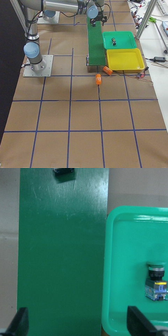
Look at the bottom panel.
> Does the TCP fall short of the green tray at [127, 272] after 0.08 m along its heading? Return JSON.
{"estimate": true}
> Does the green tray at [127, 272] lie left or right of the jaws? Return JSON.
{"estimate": "right"}
